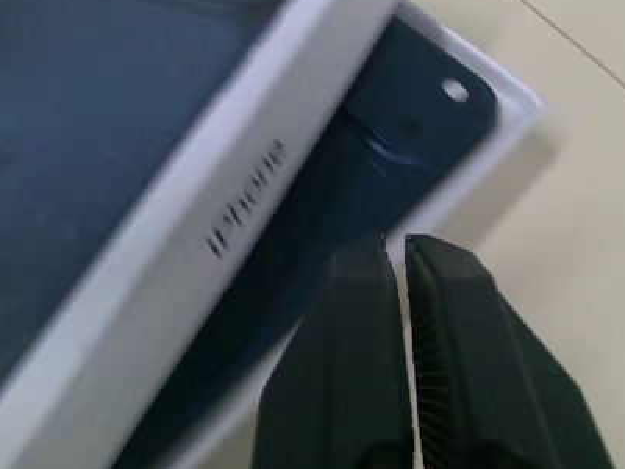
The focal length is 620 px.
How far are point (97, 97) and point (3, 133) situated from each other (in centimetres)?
2.4

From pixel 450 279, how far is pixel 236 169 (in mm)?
67

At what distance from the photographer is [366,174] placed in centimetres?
17.0

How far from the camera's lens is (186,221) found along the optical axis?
122 millimetres

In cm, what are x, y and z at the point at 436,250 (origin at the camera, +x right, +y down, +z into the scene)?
(1.7, 0.2, 8.5)

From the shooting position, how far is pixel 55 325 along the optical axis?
0.361 ft

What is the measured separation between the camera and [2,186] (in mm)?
126

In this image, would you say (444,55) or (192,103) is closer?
(192,103)

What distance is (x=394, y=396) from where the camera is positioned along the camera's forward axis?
62 millimetres

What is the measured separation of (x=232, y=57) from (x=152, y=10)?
0.025m

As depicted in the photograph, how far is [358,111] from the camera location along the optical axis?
0.178 meters

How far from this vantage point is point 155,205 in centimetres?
12.0

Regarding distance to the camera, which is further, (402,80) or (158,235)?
(402,80)

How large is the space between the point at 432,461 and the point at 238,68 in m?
0.097

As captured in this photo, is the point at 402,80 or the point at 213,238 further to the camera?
the point at 402,80

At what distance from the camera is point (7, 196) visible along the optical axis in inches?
4.89

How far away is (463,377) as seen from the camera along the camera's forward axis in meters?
0.063

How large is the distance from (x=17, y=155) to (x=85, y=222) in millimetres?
29

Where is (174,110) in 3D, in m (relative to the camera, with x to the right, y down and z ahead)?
(-0.029, -0.026, 0.131)

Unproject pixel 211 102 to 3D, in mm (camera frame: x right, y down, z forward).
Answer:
(-21, -28, 132)
